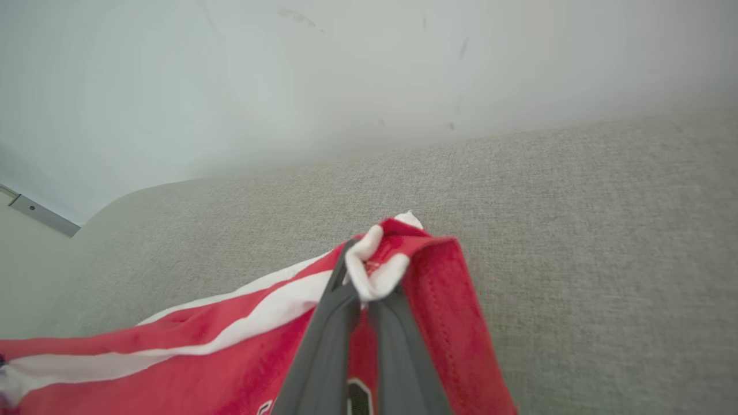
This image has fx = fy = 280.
**Estimate how far from the lens the point at <307, 85> is. Report lengths in m. Answer in JSON.**
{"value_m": 0.38}

**Can you tell how far the point at <270, 221> is from the camera, in m? Answer in JSON.**
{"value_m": 0.21}

**what is distance between the point at <641, 151> and the point at <437, 154>
Report lengths in m. Answer in JSON.**
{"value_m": 0.10}

**Estimate depth: the point at <437, 154>. Report lengths in m. Answer in JSON.**
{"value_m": 0.18}

**i need the depth for the point at <641, 151>
Report lengths in m. Answer in JSON.**
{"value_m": 0.12}

**Tell me the distance between the camera and the point at <495, 89>. Report lengths in m. Answer in JSON.**
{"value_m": 0.31}

**So how far away from us is the point at <198, 28> in this picture, in m? Answer in JSON.**
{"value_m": 0.35}

**Give the depth of the point at <467, 129> relative to the camera. Report lengths in m. Answer in JSON.**
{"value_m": 0.36}

